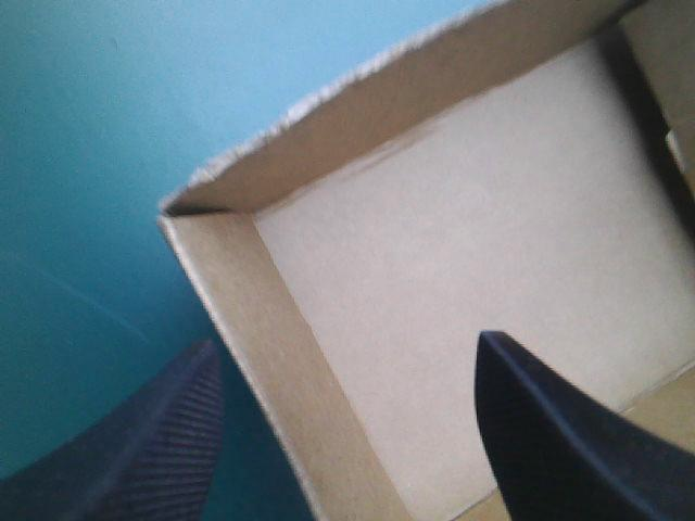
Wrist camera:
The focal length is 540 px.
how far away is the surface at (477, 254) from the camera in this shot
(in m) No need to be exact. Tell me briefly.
I'd estimate 0.28 m.

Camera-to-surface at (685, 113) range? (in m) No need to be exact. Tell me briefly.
Close to 0.27 m.

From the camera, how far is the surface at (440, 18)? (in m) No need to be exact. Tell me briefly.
Depth: 0.29 m.

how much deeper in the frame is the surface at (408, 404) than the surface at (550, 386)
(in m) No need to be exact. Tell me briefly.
Roughly 0.18 m farther from the camera.

